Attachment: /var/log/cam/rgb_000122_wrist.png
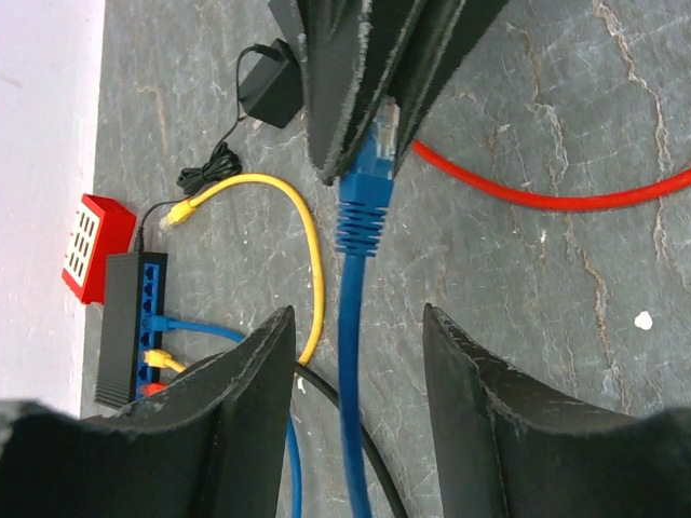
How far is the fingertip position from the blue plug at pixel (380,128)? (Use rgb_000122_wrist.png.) That's about 0.06 m.
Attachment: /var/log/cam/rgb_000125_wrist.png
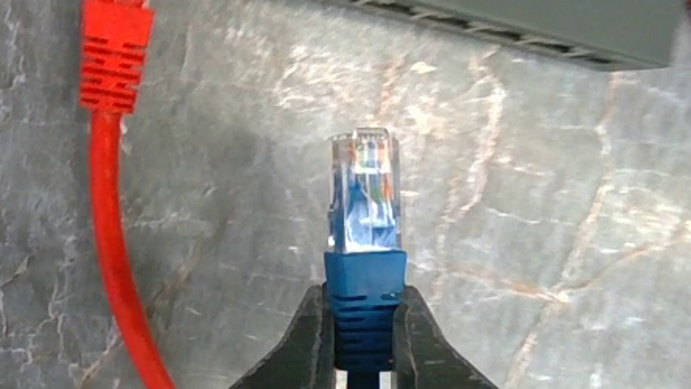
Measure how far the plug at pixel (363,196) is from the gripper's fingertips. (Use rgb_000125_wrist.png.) Estimated at 0.04 m.
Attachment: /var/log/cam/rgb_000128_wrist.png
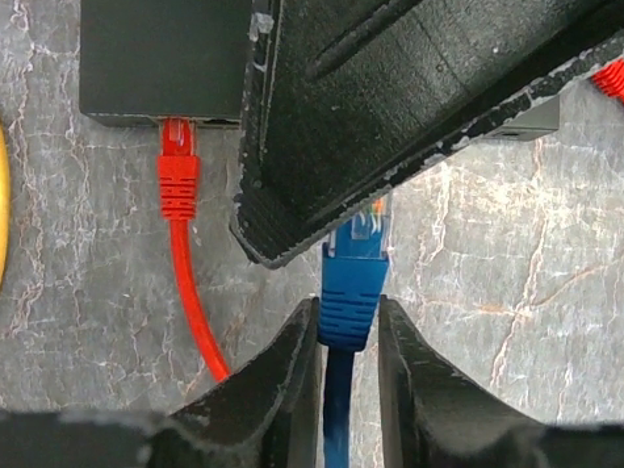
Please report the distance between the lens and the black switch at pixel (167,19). Depth: 0.18 m.
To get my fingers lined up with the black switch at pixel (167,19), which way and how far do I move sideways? About 0.06 m left, I think.
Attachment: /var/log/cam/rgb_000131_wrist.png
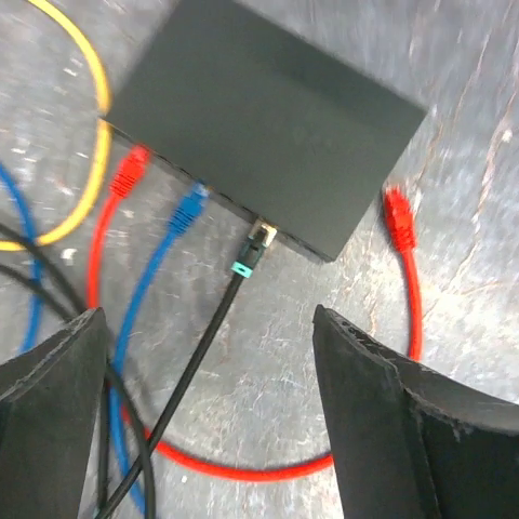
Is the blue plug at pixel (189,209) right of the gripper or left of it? Left, that's it.
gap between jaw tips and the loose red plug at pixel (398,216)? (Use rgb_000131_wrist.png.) The fingertips are 0.17 m from the loose red plug at pixel (398,216).
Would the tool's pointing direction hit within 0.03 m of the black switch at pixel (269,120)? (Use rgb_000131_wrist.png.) no
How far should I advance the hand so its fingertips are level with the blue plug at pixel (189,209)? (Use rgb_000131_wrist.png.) It's 0.12 m.
